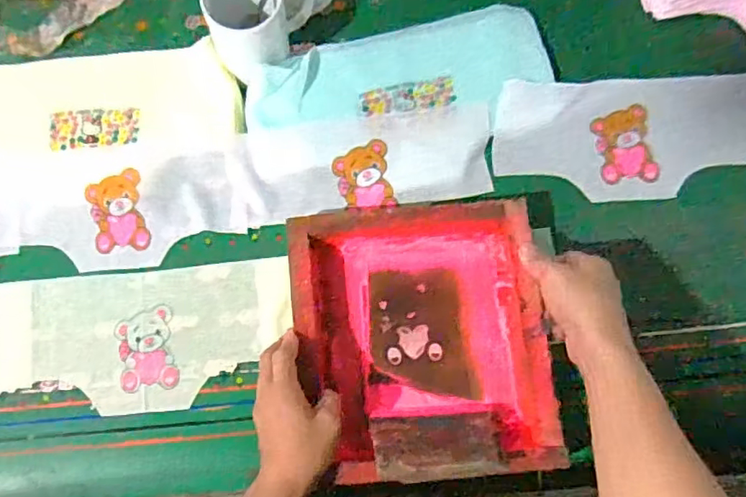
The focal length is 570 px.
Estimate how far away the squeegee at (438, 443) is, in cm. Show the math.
Opposite edges: (374, 451), (499, 444)
Real span ≈ 11.5 cm
Span in pixels = √((499 − 374)² + (451 − 444)²) = 125 px
Distance from the camera = focal length × real span ÷ span in pixels = 570 × 11.5 ÷ 125 = 52.4 cm
